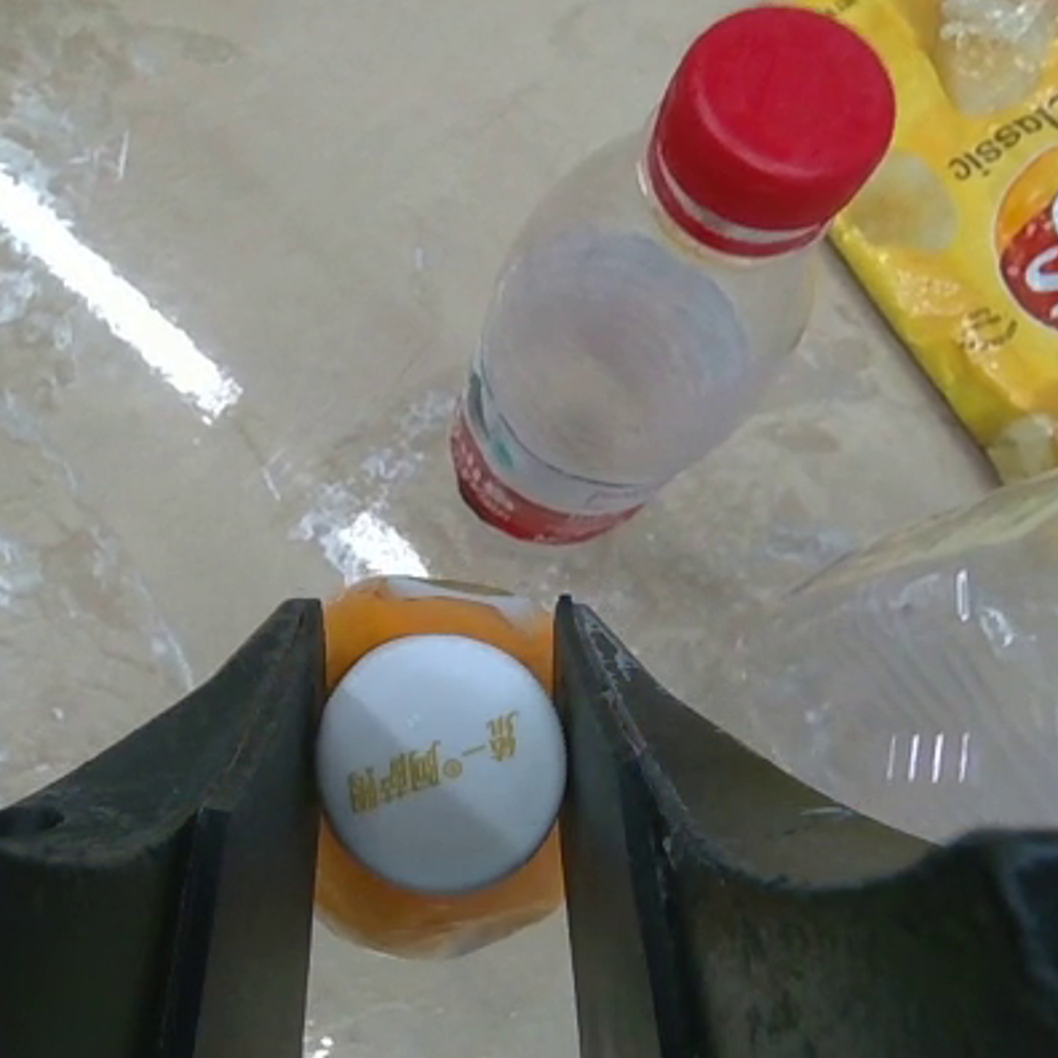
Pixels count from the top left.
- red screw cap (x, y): x=770, y=118
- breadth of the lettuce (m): No lettuce in this image.
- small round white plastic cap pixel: x=436, y=765
